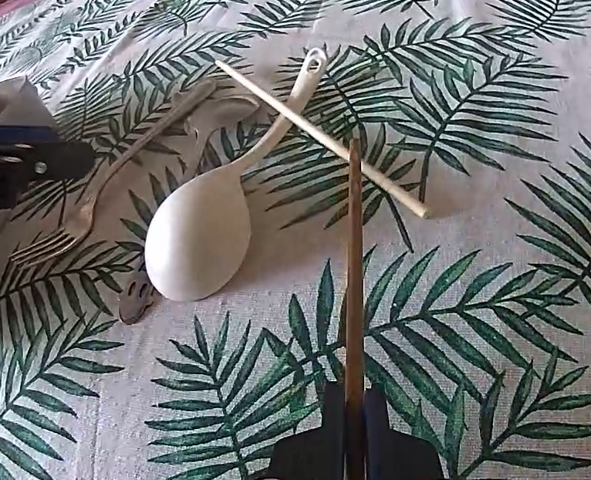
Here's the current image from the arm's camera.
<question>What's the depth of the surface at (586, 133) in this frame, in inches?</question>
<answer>8.6</answer>
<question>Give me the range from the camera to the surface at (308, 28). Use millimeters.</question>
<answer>339</answer>
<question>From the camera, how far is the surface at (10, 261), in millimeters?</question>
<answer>265</answer>
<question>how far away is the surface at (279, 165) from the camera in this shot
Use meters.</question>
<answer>0.250</answer>
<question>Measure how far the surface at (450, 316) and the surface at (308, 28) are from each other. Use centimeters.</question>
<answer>25.7</answer>
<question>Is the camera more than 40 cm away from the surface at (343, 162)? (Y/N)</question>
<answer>N</answer>
